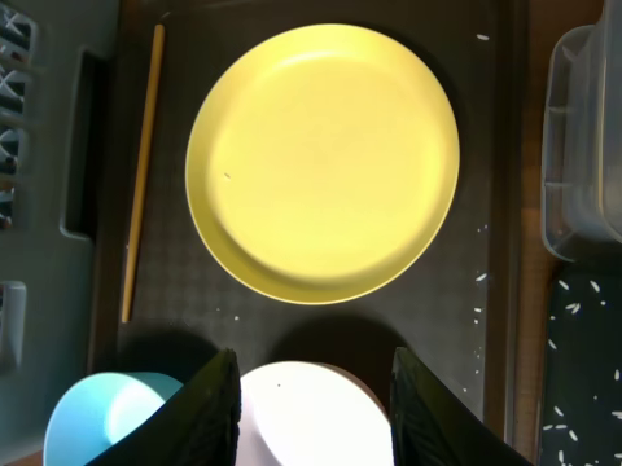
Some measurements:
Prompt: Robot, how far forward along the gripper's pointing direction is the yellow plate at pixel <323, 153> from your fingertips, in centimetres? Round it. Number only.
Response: 22

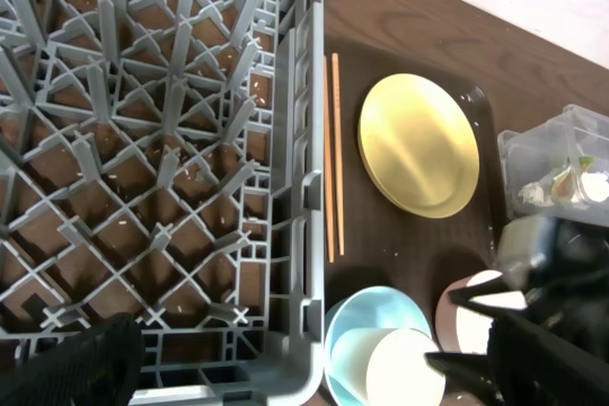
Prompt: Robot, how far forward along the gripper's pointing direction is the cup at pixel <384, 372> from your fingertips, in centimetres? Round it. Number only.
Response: 12

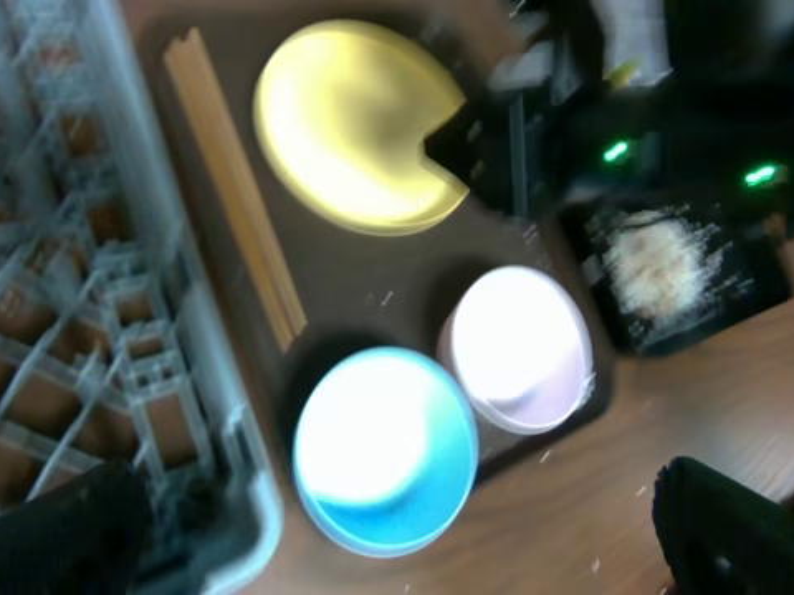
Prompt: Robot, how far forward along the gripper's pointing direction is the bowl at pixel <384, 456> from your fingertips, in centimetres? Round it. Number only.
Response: 21

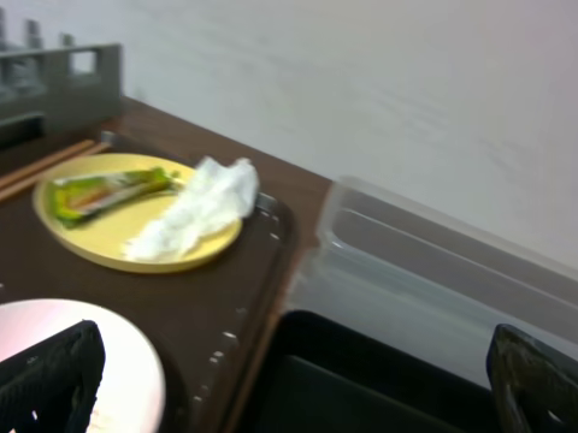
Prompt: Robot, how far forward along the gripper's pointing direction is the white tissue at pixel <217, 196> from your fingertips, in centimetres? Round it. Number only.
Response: 31

